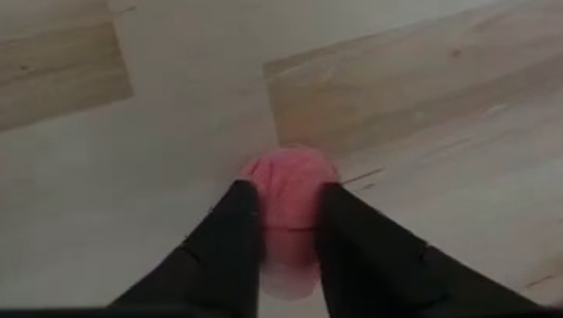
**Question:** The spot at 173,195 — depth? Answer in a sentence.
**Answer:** The z-distance from the camera to the spot at 173,195 is 4.9 inches.

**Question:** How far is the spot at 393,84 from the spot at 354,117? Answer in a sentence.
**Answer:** Measured in 3D, the distance from the spot at 393,84 to the spot at 354,117 is 0.5 inches.

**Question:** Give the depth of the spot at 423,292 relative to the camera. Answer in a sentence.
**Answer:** Along the camera's viewing axis, the spot at 423,292 is 2.5 inches out.

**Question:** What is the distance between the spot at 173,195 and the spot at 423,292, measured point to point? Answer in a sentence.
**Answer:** A straight line from the spot at 173,195 to the spot at 423,292 would be 2.9 inches long.

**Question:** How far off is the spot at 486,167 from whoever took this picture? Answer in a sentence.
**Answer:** Along the camera's viewing axis, the spot at 486,167 is 5.6 inches out.

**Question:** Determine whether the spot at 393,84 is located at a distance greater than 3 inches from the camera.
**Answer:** yes

